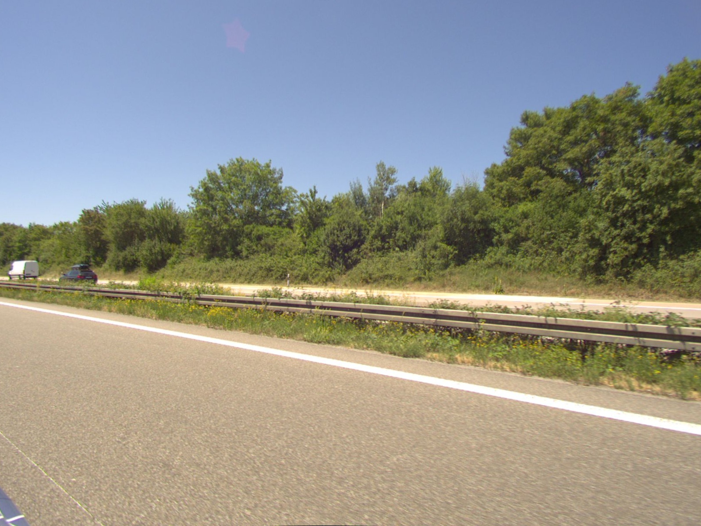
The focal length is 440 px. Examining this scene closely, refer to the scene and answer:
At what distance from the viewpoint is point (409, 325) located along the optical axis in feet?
29.4

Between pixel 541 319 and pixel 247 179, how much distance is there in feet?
180

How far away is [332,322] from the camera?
9.60 meters

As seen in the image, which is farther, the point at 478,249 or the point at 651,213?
the point at 478,249

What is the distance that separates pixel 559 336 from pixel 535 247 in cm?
2426

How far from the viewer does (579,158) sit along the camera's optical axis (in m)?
32.5

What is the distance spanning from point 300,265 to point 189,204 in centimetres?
2173

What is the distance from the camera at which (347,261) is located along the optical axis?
127 feet

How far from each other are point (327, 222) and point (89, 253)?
51023 millimetres

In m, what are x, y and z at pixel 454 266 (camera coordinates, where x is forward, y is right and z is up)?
(32.69, 7.65, -0.24)

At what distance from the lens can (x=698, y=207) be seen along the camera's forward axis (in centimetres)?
2640

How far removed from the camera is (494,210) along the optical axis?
32.9 m

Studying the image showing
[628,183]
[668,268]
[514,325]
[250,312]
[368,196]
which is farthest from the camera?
[368,196]

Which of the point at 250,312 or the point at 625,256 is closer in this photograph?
the point at 250,312

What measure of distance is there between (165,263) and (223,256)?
12.3 metres

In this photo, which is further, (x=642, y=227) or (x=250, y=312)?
(x=642, y=227)

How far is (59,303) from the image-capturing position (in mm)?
17773

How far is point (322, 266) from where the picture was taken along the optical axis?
39.8m

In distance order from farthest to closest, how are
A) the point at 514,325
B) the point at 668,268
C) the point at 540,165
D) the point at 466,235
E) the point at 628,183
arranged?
the point at 540,165, the point at 466,235, the point at 628,183, the point at 668,268, the point at 514,325

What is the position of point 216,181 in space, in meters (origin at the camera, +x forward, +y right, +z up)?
(53.18, -16.68, 9.81)

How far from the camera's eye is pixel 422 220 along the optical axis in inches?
1431

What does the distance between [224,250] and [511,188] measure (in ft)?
109

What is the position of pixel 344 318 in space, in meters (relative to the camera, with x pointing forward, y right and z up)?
(9.73, -0.14, -1.19)
